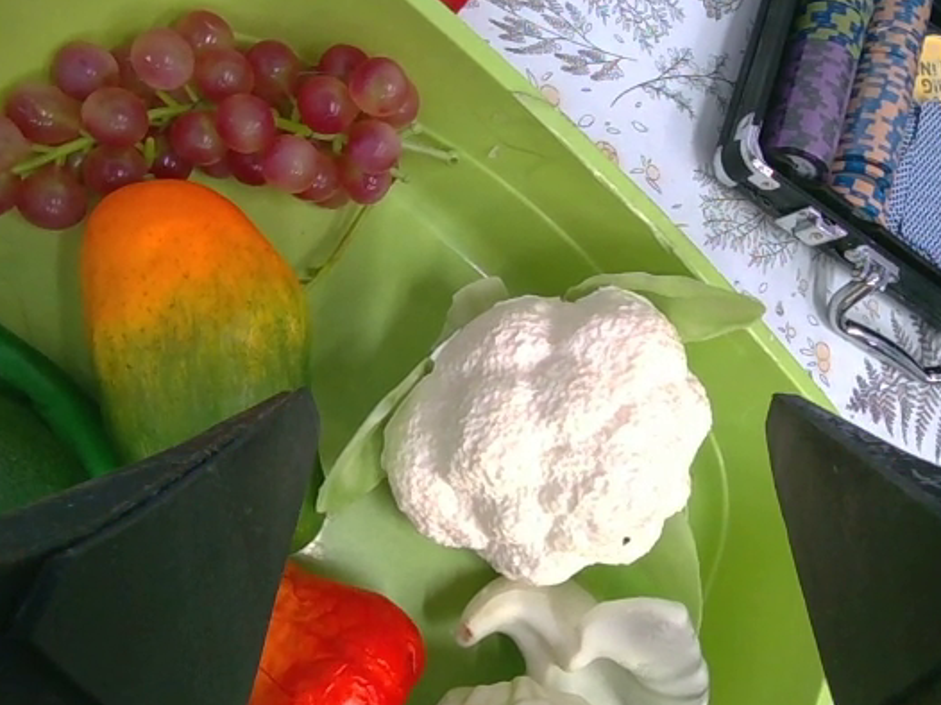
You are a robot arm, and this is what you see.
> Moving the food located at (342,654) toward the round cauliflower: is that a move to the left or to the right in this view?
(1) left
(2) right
(2) right
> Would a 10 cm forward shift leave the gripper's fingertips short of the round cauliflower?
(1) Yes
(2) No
(2) No
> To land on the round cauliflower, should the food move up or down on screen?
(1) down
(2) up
(2) up
